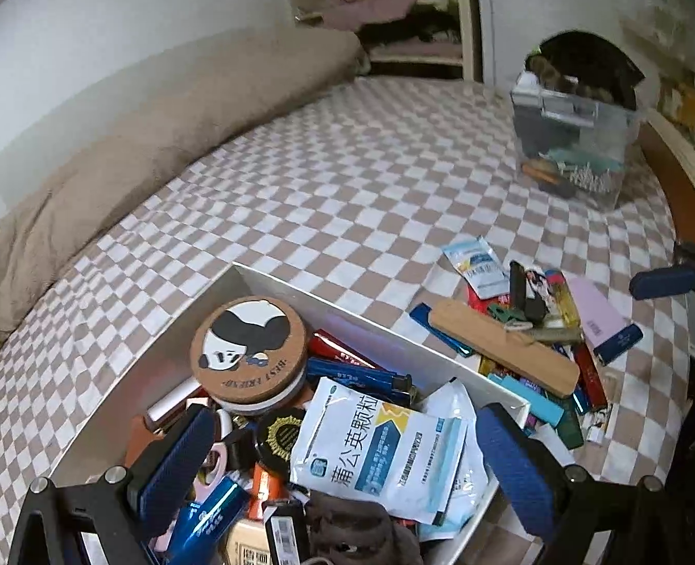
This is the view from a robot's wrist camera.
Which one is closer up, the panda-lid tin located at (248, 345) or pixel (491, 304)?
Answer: The panda-lid tin located at (248, 345)
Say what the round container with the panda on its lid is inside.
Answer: The round panda container is inside the white open box.
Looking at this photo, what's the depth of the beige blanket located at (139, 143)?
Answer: About 66.8 cm
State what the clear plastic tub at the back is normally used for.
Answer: It is normally used for storing small items.
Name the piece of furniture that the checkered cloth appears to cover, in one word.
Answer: Bed
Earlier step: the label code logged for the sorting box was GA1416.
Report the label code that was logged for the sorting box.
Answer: The label code logged for the sorting box was GA1416.
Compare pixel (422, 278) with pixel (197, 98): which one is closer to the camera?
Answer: Pixel (422, 278)
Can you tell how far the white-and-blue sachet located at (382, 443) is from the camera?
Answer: About 16.0 cm
